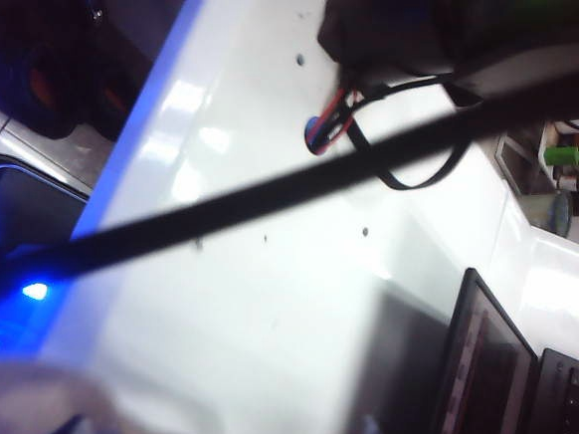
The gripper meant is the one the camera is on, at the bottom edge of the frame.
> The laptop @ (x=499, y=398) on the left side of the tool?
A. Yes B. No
B.
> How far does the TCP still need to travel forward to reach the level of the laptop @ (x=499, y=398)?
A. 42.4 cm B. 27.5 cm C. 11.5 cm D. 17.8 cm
D.
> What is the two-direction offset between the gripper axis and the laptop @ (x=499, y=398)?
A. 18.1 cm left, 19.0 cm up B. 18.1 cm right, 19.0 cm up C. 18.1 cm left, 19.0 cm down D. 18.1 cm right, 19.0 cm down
D.
